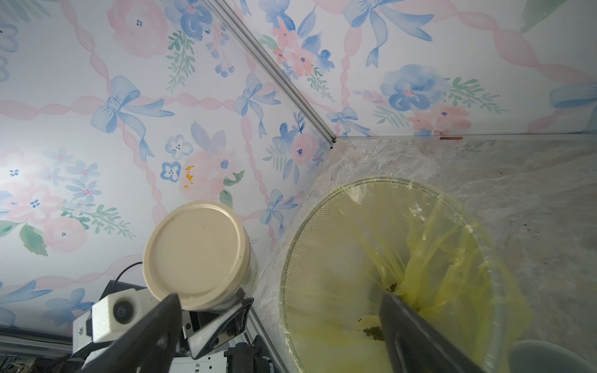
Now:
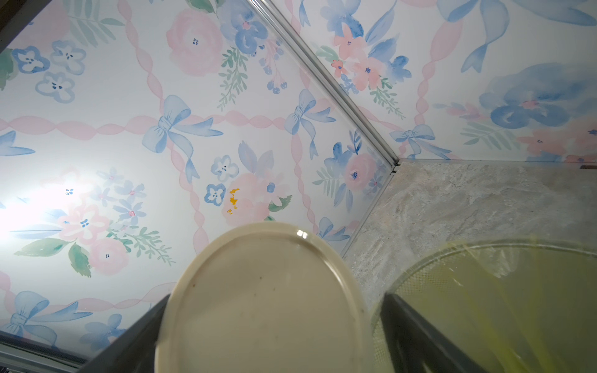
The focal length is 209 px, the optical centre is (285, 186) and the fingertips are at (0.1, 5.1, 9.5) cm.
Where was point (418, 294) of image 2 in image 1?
[321, 224]
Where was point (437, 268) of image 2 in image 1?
[330, 204]
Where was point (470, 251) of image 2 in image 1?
[345, 190]
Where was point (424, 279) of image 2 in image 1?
[323, 213]
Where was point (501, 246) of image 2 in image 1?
[359, 184]
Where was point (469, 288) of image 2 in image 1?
[347, 214]
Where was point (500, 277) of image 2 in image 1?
[359, 202]
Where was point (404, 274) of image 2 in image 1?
[312, 211]
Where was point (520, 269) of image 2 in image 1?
[367, 195]
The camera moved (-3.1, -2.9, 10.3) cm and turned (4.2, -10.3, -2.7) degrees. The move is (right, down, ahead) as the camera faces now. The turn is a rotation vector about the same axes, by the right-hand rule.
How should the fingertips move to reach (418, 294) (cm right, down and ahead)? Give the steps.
Match in image 1: (321, 224)
Lens distortion: small
Corrected for the turn = (321, 224) rotated by (-4.2, 10.3, 2.7) degrees = (360, 245)
Shift in x = 360 - 418 = -58 px
Pixels from centre = 360 - 285 = 75 px
Depth = (focal length * move right - pixels from centre * move ahead) / shift = (209 * (-3.1) - 75 * 10.3) / (-58) = (-647.9 - 772.5) / (-58) = -1420.4 / (-58) = 24.5 cm
Right of the camera: about 15.6 cm
Down from the camera: about 11.9 cm
From the fingertips = (right, down, depth) - fingertips = (15.6, 11.9, 24.5) - (0.1, 5.1, 9.5) = (15.5, 6.8, 15.0) cm
Between the fingers? no
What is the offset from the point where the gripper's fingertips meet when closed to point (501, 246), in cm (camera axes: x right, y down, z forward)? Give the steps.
Match in image 1: (359, 184)
Lens distortion: small
Corrected for the turn = (359, 184) rotated by (-4.2, 10.3, 2.7) degrees = (405, 205)
Shift in x = 405 - 501 = -96 px
Pixels from centre = 405 - 285 = 120 px
Depth = (focal length * move right - pixels from centre * move ahead) / shift = (209 * (-3.1) - 120 * 10.3) / (-96) = (-647.9 - 1236) / (-96) = -1883.9 / (-96) = 19.6 cm
Right of the camera: about 20.3 cm
Down from the camera: about 5.3 cm
From the fingertips = (right, down, depth) - fingertips = (20.3, 5.3, 19.6) - (0.1, 5.1, 9.5) = (20.2, 0.2, 10.1) cm
Between the fingers? no
